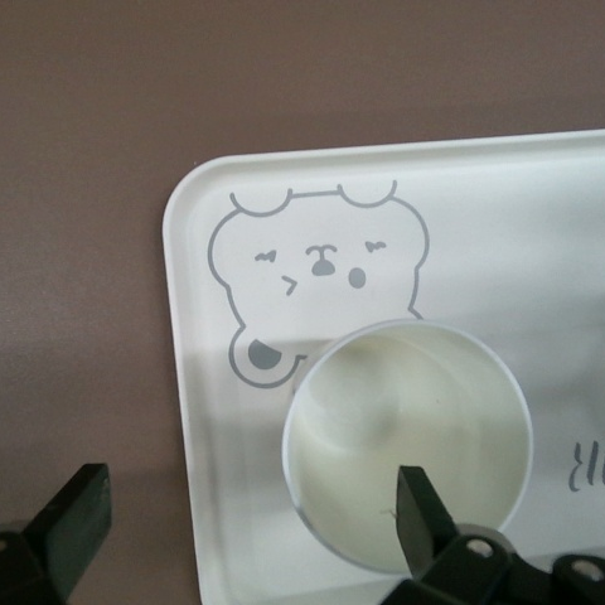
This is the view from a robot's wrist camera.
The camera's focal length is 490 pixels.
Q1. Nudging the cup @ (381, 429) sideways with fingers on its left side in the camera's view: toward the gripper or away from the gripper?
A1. Away from the gripper.

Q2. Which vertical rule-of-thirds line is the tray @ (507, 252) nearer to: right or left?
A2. Right.

